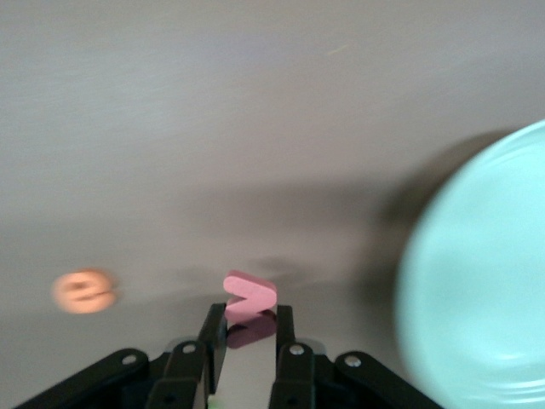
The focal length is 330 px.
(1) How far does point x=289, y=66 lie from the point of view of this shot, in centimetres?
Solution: approximately 18.5 cm
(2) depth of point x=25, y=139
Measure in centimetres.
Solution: approximately 18.2 cm
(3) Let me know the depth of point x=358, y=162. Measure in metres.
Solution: approximately 0.196 m
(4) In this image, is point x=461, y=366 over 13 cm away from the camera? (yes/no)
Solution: yes
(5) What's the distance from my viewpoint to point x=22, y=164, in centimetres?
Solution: approximately 18.4 cm
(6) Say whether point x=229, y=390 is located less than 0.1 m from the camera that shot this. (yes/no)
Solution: no
